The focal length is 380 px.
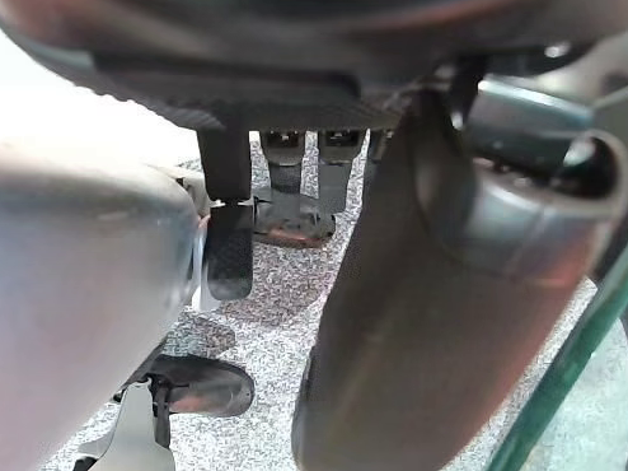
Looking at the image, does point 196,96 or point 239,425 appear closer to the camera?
point 196,96

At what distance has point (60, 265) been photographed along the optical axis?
0.249 ft

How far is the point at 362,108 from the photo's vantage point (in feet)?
0.223

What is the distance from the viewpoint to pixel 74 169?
0.279ft

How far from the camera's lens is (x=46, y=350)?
0.250 ft

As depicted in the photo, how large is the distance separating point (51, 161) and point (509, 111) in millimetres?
85

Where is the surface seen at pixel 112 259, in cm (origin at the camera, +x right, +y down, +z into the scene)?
(-5.0, 0.6, 9.3)

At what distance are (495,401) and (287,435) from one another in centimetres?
55.8

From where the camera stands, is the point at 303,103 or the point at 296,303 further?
the point at 296,303

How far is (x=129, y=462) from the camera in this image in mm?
304

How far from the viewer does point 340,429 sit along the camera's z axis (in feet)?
0.296

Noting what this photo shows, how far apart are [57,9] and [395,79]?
0.148ft

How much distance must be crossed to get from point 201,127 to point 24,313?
6.0 cm

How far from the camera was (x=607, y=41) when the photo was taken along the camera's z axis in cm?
5.2

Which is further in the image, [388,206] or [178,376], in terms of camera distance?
[178,376]

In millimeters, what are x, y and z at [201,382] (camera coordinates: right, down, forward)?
(-144, 189, 490)

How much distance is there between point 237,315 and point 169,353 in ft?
0.343

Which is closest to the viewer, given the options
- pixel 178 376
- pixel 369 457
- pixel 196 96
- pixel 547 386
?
pixel 196 96

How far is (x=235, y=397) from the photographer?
0.511 meters

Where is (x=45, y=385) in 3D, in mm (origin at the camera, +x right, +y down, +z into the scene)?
(-56, 31, 78)

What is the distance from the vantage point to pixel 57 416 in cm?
8.4

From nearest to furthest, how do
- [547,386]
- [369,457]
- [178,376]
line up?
1. [369,457]
2. [547,386]
3. [178,376]

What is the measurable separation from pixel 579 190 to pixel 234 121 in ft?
0.218
